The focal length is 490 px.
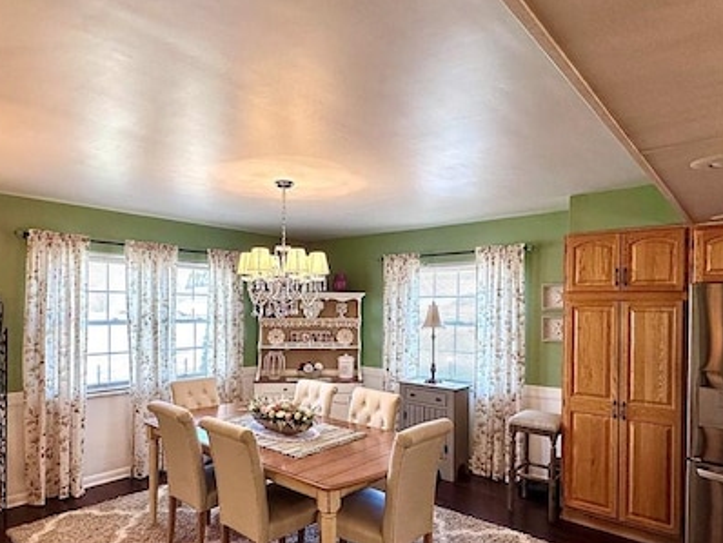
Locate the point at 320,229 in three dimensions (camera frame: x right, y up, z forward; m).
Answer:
(-0.48, 0.46, 5.79)

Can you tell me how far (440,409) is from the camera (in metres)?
4.79

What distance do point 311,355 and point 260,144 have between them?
3.66 m

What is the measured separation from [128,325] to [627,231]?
170 inches

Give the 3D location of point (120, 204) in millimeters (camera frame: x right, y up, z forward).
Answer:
(-2126, 575, 4369)

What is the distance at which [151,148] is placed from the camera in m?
2.81

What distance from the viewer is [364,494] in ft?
9.25

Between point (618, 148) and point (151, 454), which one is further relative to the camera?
point (151, 454)

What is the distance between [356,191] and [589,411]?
237 centimetres

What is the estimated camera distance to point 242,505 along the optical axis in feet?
8.54

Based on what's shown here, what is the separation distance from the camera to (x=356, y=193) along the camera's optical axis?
3.88 m

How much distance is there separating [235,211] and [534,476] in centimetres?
365

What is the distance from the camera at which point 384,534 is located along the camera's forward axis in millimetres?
2445

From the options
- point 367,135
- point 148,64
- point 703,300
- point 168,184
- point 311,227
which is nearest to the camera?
point 148,64

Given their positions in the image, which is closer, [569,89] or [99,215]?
[569,89]

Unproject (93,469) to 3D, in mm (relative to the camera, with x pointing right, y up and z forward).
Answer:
(-2459, -1823, 4330)

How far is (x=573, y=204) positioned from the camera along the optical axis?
397cm

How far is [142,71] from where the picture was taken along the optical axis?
1.92m

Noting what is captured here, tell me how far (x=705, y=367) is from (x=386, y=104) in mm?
2499

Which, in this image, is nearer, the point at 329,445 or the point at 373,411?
the point at 329,445

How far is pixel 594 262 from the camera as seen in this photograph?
12.0ft

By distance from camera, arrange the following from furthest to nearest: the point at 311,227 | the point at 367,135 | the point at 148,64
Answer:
the point at 311,227 > the point at 367,135 > the point at 148,64

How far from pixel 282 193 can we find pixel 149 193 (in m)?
1.07
